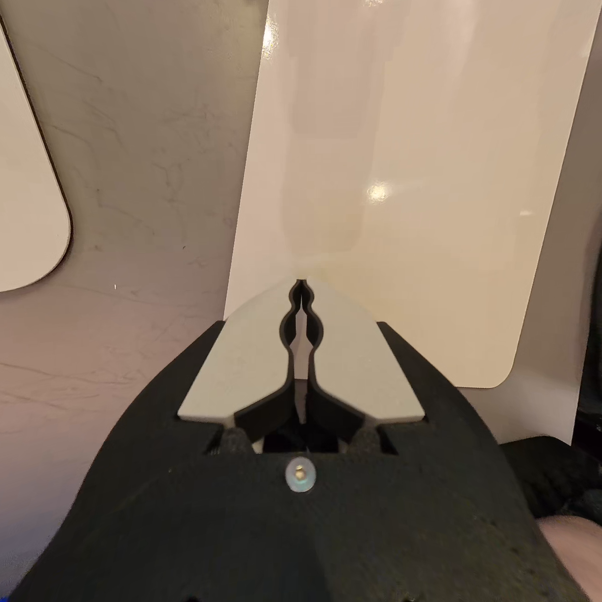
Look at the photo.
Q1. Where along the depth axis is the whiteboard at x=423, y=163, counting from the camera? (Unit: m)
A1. 0.161 metres

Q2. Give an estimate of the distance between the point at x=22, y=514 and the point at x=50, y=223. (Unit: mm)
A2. 142 millimetres

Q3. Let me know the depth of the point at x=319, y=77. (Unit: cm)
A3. 13.7 centimetres

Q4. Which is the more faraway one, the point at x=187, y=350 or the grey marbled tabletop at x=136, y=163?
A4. the grey marbled tabletop at x=136, y=163

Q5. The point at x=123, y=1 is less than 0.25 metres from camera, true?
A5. yes

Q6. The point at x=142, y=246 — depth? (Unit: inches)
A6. 4.9 inches

